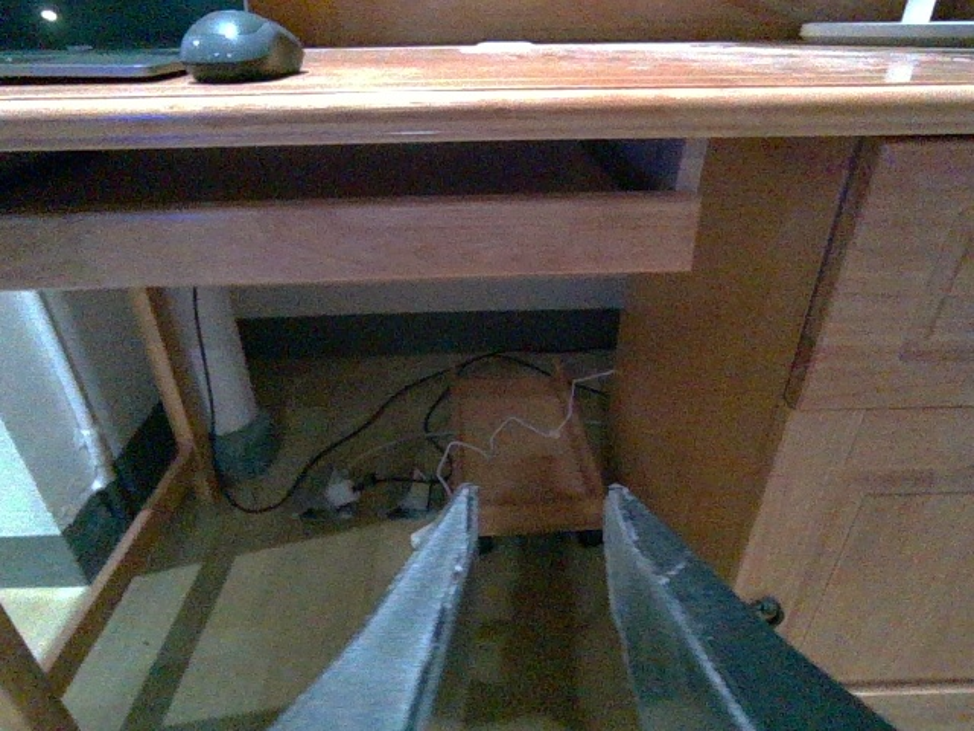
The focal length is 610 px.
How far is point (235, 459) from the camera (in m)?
1.108
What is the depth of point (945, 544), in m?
0.550
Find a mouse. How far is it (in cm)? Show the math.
Pixel: (241, 43)
Endpoints: (179, 50), (299, 40)
Size in pixels = sqrt((299 - 179)^2 + (50 - 40)^2) = 120 px
Real size ≈ 7.7 cm
Distance from the camera = focal length * real size / size in pixels = 610 * 7.7 / 120 = 39.1 cm
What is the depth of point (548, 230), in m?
0.363
